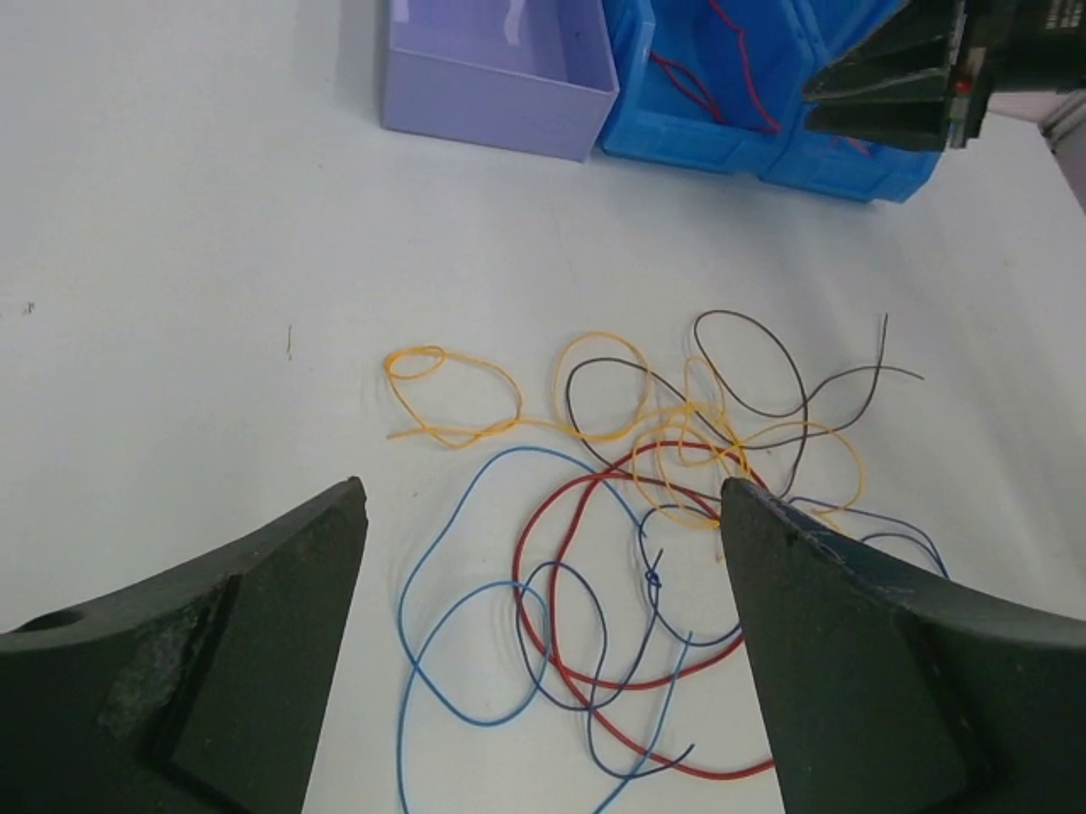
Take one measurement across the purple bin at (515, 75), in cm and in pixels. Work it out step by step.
Actual span ≈ 16.8 cm
Edge pixels: (387, 65), (616, 82)
Span in pixels = √((616 - 387)² + (82 - 65)²) = 230 px
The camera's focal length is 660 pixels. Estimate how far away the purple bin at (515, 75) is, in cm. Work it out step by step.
Distance = focal length × actual span / span in pixels = 660 × 16.8 / 230 = 48.2 cm
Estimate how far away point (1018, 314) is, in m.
0.648
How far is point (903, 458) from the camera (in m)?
0.522
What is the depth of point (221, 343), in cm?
39.5
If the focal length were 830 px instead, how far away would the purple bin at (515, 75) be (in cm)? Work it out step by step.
Distance = focal length × actual span / span in pixels = 830 × 16.8 / 230 = 60.6 cm
